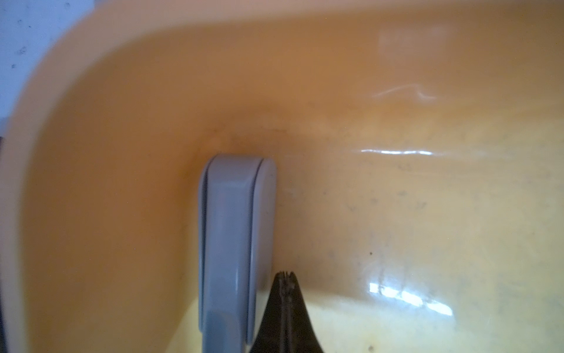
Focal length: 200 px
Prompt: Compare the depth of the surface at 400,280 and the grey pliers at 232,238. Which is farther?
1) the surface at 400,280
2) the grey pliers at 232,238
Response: 1

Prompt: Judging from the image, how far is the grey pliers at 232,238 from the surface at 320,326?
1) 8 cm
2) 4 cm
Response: 1

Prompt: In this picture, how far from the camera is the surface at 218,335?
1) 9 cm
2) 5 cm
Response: 1

